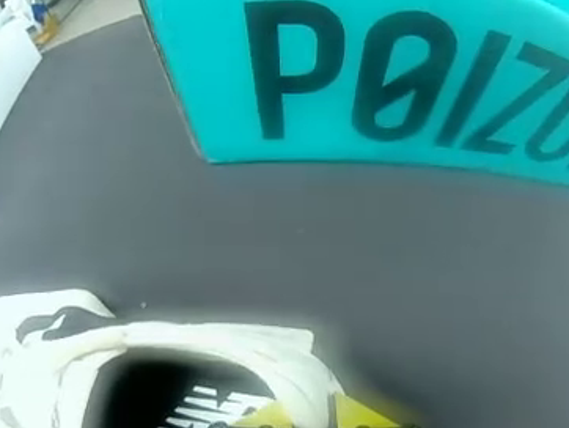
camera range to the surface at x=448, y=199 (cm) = 23
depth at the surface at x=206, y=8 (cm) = 14
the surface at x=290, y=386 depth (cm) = 10
